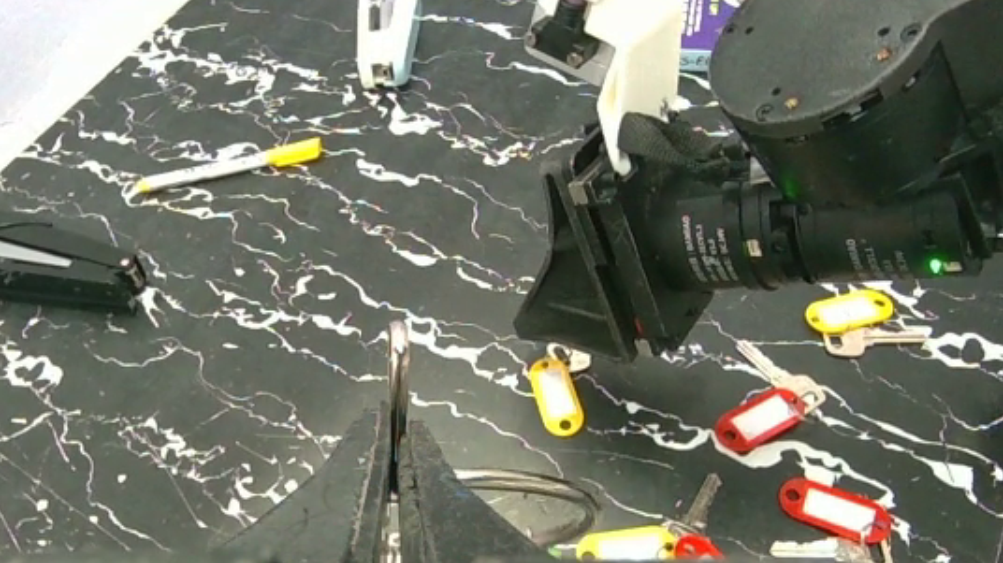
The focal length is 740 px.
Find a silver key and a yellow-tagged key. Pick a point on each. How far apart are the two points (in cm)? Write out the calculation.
Silver key: at (799, 386), depth ≈ 39.3 cm
Yellow-tagged key: at (843, 313), depth ≈ 40.8 cm
Offset across the image ≈ 5.2 cm
Depth offset = 40.8 − 39.3 = 1.5 cm
Straight-line distance = √(offset across the image² + depth offset²) = √(5.2² + 1.5²) = 5.4 cm
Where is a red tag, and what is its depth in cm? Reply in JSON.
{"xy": [850, 517], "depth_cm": 34.8}
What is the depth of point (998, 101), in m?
0.195
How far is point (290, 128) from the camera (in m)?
0.570
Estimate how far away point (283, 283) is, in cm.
48.6
